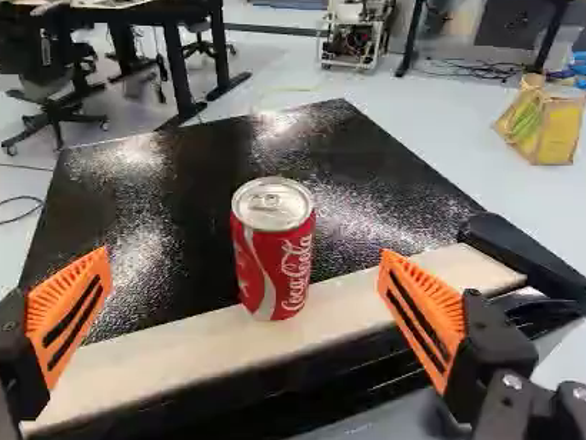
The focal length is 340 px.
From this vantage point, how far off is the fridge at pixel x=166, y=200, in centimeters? 41 centimeters
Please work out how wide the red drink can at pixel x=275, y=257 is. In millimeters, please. 54 millimeters
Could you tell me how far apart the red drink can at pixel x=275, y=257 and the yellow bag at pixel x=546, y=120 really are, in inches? 82 inches
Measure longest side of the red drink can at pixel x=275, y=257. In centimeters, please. 11 centimeters
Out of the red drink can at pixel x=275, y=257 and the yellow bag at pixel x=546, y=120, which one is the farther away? the yellow bag
